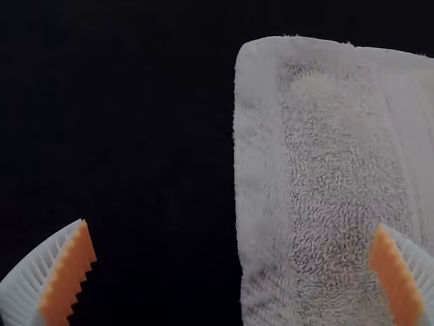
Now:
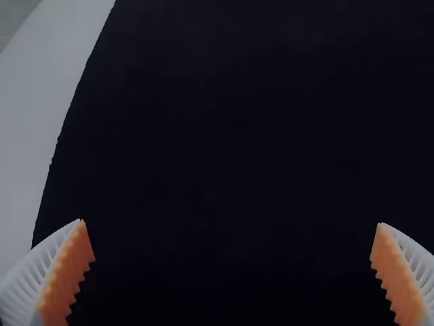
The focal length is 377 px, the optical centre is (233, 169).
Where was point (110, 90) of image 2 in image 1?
out of view
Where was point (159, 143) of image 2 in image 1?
[17, 82]
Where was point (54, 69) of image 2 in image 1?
out of view
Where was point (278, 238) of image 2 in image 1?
[191, 303]
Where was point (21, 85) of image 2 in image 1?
out of view
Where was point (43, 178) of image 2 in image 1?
out of view
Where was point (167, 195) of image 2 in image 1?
[7, 183]
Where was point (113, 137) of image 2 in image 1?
out of view
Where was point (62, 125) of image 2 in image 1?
out of view
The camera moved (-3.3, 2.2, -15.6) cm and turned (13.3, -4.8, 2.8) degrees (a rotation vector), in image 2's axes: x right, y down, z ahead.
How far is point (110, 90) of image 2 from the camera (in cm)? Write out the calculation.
Same point in image 1: out of view, so can't triangulate
Depth ≈ 38.6 cm
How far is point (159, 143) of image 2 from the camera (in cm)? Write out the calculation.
Same point in image 1: (17, 82)
Lens distortion: too large to triangulate
Depth ≈ 32.7 cm
